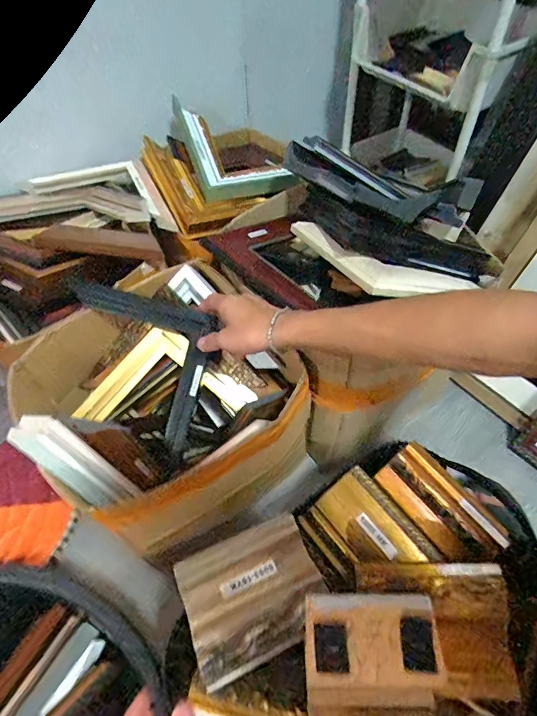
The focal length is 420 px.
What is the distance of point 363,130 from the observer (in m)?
1.08

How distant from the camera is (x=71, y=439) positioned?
457 mm

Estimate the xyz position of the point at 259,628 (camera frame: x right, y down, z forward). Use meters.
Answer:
(-0.009, 0.245, 0.383)

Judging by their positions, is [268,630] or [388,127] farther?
[388,127]

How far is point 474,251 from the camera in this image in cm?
54.4

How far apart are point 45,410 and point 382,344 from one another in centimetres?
44.1

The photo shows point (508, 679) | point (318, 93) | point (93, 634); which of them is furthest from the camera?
point (318, 93)

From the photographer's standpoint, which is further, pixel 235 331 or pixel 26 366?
pixel 26 366

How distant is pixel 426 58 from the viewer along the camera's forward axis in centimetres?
80.4

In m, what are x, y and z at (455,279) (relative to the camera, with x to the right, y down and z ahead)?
(0.239, -0.100, 0.542)

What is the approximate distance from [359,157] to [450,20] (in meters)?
0.37

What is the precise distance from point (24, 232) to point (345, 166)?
50.3cm

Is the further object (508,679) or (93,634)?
(93,634)

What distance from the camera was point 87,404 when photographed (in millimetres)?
560

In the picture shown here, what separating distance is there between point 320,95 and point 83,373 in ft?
2.71

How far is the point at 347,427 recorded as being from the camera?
0.64 m

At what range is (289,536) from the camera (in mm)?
428

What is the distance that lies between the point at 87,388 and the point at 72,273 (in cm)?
16.4

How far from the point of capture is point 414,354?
36.4cm

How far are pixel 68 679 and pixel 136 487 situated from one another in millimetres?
222

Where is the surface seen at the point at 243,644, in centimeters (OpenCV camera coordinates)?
(-2.3, 25.4, 37.5)

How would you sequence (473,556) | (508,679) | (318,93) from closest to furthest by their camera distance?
(508,679)
(473,556)
(318,93)

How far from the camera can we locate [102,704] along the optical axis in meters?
0.49
